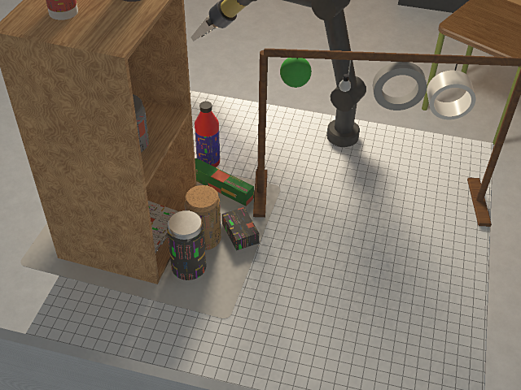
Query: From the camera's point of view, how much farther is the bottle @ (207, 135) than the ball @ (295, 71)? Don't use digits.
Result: Twenty-eight centimetres
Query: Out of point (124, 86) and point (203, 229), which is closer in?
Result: Point (124, 86)
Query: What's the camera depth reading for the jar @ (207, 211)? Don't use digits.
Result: One hundred fifty-two centimetres
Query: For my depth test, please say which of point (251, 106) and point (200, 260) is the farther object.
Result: Point (251, 106)
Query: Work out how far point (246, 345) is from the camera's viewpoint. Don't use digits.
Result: One hundred forty-four centimetres
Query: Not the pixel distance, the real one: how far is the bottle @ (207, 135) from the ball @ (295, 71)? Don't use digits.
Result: Thirty-six centimetres
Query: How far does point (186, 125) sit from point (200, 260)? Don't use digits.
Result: Thirty centimetres
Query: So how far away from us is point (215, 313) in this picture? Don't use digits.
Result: One hundred forty-nine centimetres
